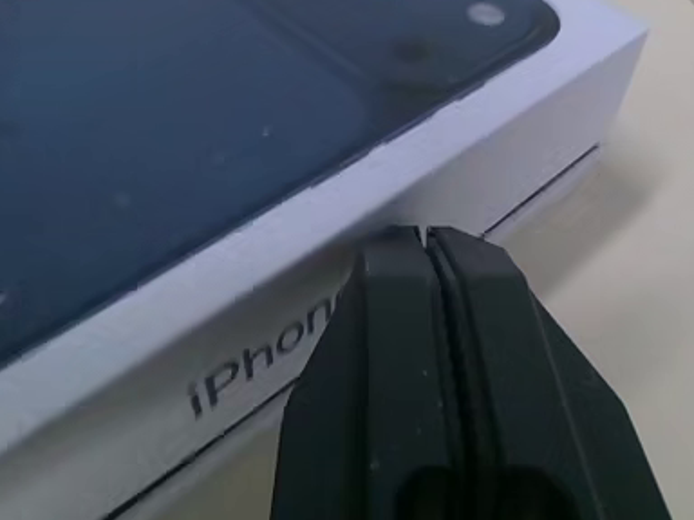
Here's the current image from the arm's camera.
Tell me how far into the scene the spot at (123, 322) sits, measured from the camera. (Unit: meters) Digits only.
Answer:
0.08
Quick one: depth of the spot at (94, 246)? (Unit: meters) Digits only.
Answer:
0.09
Estimate the camera's range to the spot at (635, 203). (Unit: meters) Digits only.
Answer:
0.18
Compute the depth of the spot at (519, 118) in camera coordinates. (Unit: meters) Digits only.
Answer:
0.11
